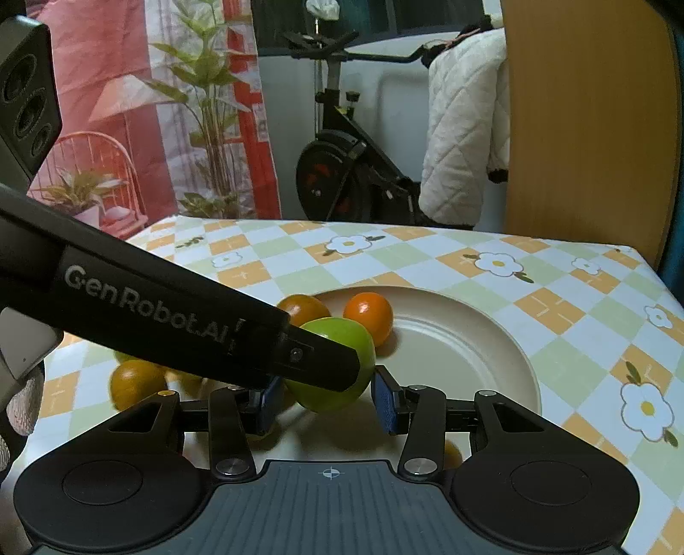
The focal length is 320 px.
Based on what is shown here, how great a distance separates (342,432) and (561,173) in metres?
0.51

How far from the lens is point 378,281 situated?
30.7cm

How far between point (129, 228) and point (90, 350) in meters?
0.77

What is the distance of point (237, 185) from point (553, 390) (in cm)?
110.5

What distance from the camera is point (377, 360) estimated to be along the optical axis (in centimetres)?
20.9

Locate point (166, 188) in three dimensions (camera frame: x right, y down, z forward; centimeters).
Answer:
(-52.5, -36.0, 89.0)

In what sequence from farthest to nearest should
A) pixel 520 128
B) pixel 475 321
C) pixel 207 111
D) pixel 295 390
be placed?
1. pixel 207 111
2. pixel 520 128
3. pixel 475 321
4. pixel 295 390

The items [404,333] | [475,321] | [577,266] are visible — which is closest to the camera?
[475,321]

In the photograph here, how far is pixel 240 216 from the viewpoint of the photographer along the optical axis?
1.10m

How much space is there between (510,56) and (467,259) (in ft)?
1.25

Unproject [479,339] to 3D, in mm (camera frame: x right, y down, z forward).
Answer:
(99, 26, 193)

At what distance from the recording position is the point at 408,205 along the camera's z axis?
966 millimetres

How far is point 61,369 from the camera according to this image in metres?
0.24

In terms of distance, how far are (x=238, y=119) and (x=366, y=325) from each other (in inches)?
40.66

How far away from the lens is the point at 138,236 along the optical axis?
55.0 cm

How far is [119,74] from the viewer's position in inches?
24.15

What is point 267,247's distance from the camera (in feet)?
1.33

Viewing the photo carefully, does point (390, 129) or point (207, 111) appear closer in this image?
point (207, 111)

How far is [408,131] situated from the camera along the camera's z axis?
1.19 meters

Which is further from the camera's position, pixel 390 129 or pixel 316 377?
pixel 390 129

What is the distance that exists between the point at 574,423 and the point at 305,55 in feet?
3.76

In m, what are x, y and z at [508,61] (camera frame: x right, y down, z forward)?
(0.296, -0.392, 0.351)

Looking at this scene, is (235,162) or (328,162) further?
(328,162)
